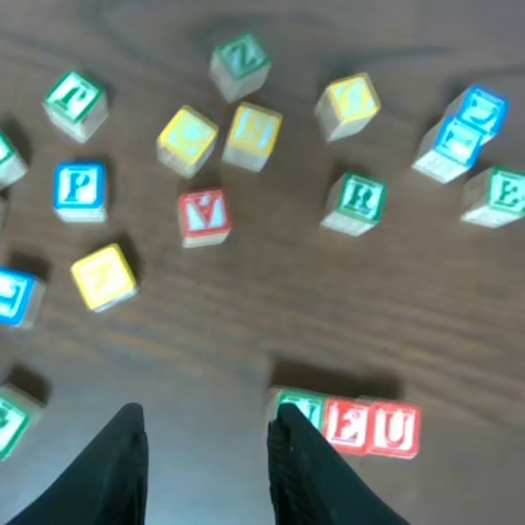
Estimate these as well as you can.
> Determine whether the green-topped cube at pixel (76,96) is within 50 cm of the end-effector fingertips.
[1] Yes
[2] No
1
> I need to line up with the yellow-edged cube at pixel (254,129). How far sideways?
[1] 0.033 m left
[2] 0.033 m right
2
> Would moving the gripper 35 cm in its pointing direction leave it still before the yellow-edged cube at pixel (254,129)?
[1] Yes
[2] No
2
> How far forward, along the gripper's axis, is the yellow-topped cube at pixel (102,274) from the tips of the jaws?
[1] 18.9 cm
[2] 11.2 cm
1
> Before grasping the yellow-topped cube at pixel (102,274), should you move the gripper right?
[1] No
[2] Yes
1
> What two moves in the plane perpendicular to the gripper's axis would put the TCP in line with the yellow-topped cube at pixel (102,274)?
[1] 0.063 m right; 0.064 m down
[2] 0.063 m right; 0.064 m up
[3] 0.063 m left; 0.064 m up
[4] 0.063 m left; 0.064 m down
4
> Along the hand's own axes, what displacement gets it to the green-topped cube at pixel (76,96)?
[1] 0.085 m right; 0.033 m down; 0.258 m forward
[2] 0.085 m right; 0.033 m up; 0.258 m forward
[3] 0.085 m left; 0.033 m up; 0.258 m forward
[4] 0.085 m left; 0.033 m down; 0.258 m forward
3
